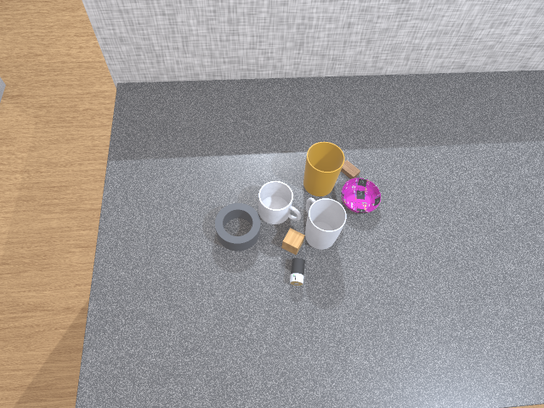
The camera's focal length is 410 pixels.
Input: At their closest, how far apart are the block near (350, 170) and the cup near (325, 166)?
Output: 3.6 cm
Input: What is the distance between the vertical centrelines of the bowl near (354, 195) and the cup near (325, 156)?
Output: 12.1 cm
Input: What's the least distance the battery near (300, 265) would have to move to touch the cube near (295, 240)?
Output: 2.0 cm
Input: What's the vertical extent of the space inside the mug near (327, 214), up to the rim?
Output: 11.3 cm
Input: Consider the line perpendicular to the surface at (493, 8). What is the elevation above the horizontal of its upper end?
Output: 0°
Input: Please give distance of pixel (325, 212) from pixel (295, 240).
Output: 11.0 cm
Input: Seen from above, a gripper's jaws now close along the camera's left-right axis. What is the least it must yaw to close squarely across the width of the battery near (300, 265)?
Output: 2°
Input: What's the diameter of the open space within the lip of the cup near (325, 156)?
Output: 9.3 cm
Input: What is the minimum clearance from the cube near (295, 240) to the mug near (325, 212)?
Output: 0.7 cm
